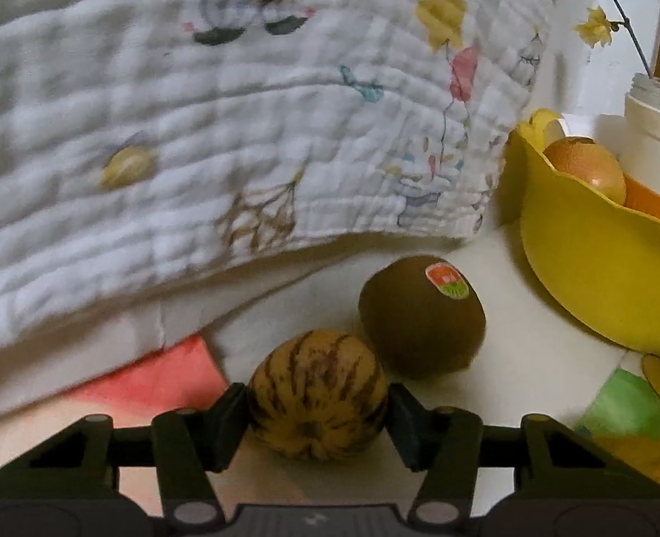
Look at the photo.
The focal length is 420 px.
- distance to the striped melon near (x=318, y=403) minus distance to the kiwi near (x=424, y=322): -4.9 cm
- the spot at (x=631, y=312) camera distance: 18.8 cm
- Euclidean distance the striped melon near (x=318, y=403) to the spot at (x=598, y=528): 9.4 cm
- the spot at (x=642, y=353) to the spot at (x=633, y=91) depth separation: 3.9 cm
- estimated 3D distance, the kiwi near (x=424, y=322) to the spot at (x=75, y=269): 13.8 cm
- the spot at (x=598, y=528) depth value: 4.4 cm
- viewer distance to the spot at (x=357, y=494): 14.3 cm
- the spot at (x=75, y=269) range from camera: 10.2 cm
